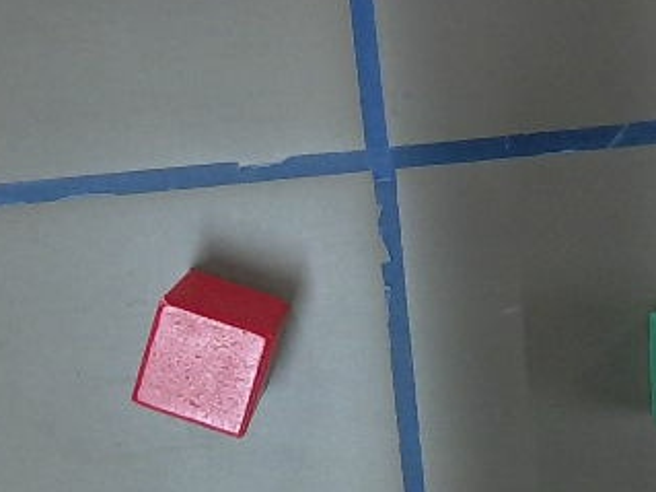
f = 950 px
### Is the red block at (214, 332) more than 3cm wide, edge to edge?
Yes

